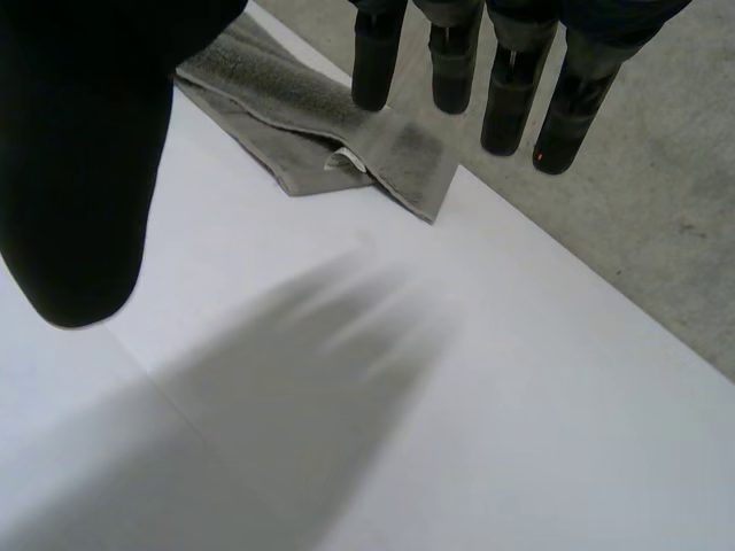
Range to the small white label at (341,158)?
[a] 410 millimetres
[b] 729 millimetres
a

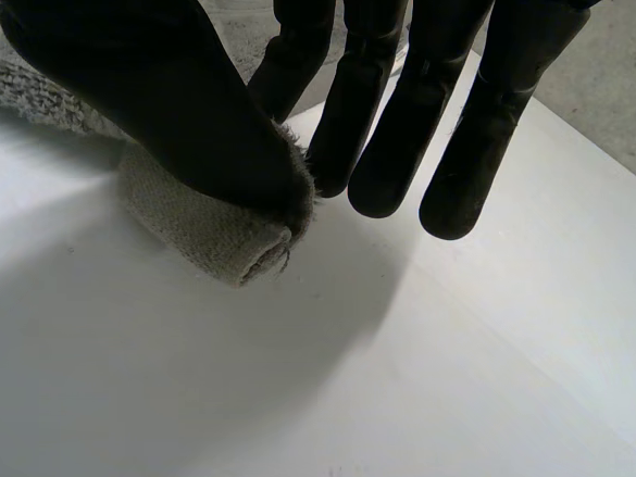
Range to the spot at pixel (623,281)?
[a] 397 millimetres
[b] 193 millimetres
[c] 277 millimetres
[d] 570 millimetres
c

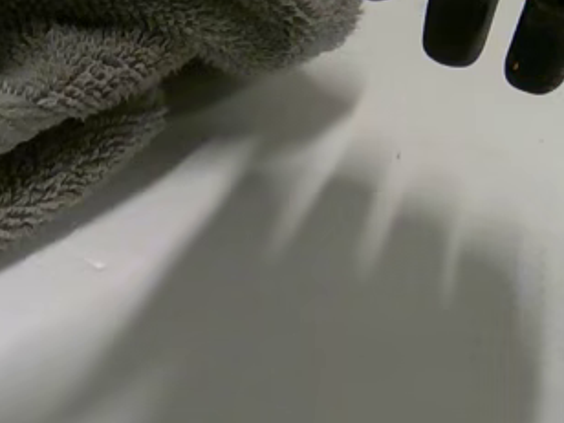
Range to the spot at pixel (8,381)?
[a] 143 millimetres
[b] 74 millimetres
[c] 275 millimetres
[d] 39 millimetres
a

